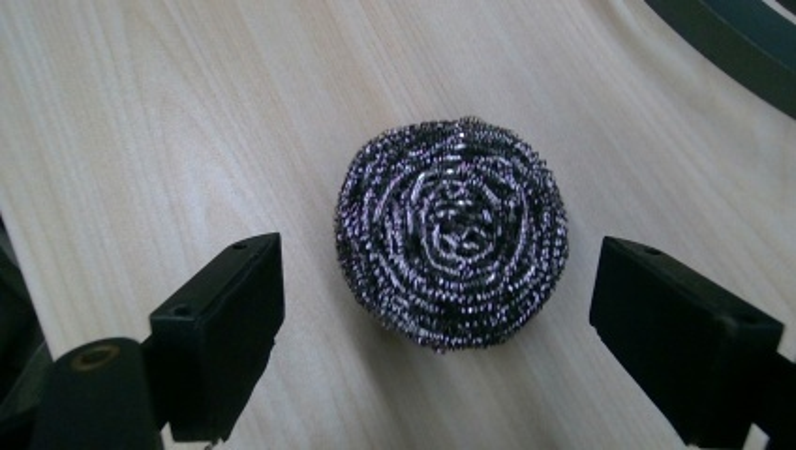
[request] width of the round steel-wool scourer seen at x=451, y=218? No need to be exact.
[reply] Approx. 6 centimetres
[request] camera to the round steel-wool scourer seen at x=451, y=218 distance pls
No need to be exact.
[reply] Approx. 10 centimetres
